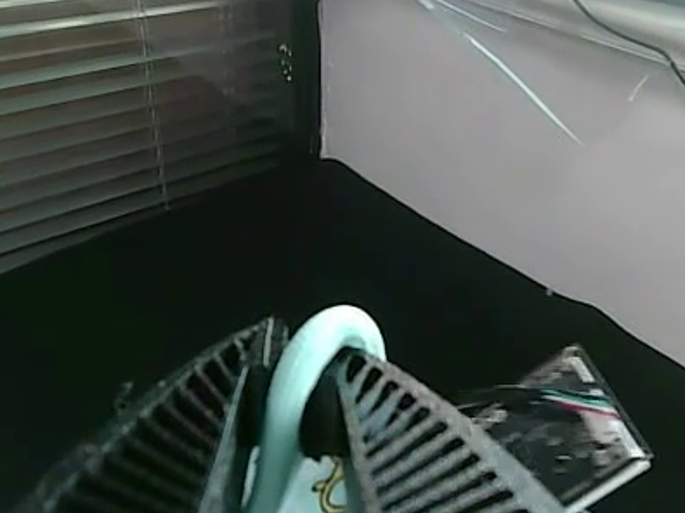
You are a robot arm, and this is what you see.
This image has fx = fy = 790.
depth separation the surface at (424,506) to the surface at (226,110) (cm) = 73.6
depth separation the pouch near (285,441) to the surface at (476,253) (cm) = 65.3
depth separation the surface at (184,390) to the surface at (233,125) (cm) = 73.4
depth separation the surface at (191,406) to the surface at (70,33) (cm) = 57.7
